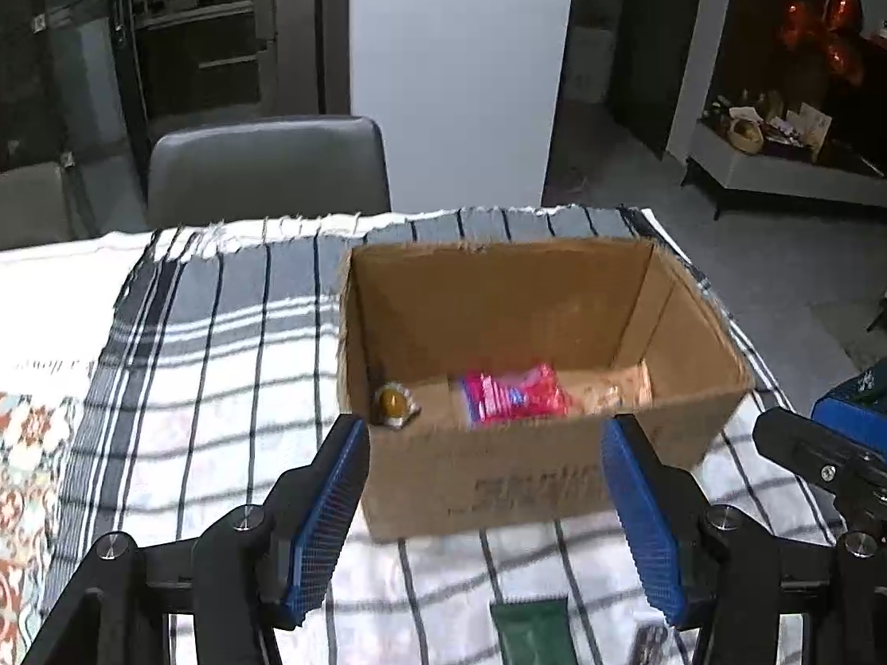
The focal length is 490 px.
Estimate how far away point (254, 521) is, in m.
0.074
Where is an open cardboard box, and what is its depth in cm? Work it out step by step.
Position in the image: (492, 300)
Opposite edges: (528, 242), (561, 518)
Size in the image = sqrt((561 - 528)^2 + (518 - 242)^2) = 278 px
Real size ≈ 19.8 cm
Distance = focal length * real size / size in the image = 490 * 19.8 / 278 = 34.9 cm
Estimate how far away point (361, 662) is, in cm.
24.3
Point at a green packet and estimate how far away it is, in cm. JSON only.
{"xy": [539, 662], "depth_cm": 24.7}
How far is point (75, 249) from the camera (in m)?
0.535
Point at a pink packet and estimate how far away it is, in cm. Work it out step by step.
Position in the image: (511, 393)
Opposite edges: (465, 402), (563, 388)
Size in the image = sqrt((563 - 465)^2 + (402 - 388)^2) = 99 px
Real size ≈ 8.2 cm
Distance = focal length * real size / size in the image = 490 * 8.2 / 99 = 40.6 cm
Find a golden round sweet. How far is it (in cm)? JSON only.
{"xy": [392, 405], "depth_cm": 38.4}
